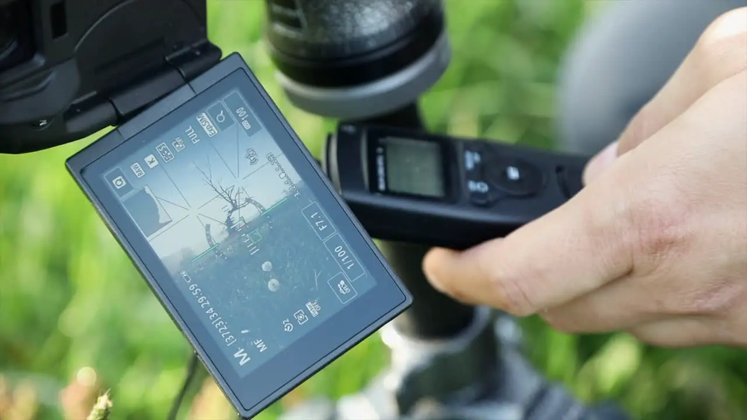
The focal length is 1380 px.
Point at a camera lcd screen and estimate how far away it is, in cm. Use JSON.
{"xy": [240, 234], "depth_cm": 34.0}
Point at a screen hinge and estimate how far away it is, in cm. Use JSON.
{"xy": [143, 89], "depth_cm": 33.7}
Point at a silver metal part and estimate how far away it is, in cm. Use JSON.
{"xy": [373, 90], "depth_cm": 37.2}
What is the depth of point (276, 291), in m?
0.338
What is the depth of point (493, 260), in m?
0.377
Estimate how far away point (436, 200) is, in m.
0.379
